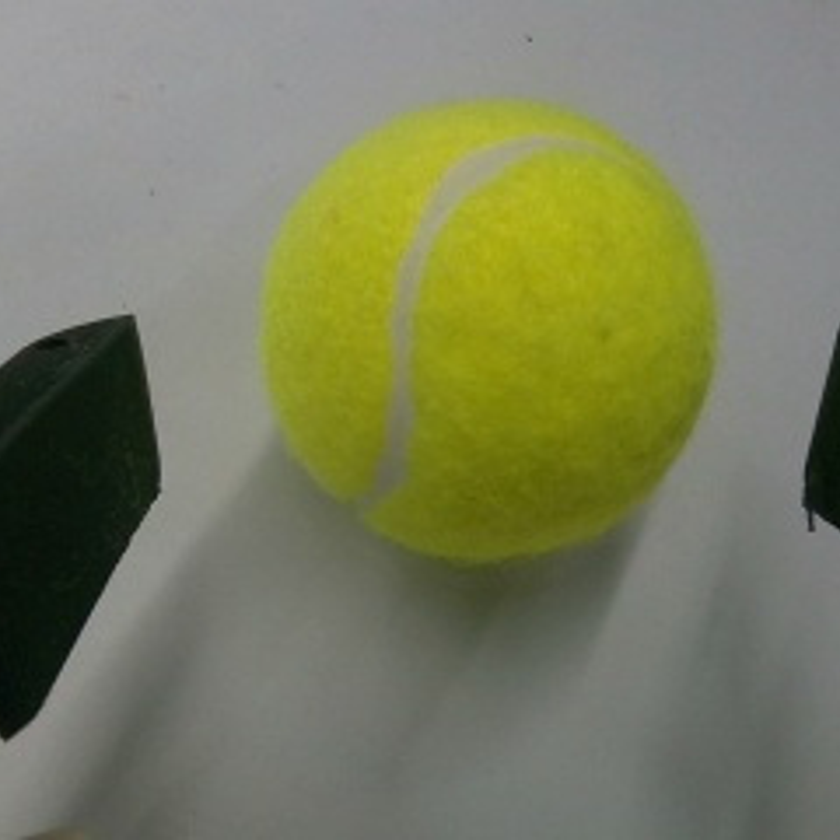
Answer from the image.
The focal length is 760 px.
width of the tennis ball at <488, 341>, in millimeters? About 58 millimeters
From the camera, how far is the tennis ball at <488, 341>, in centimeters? About 8.4 centimeters
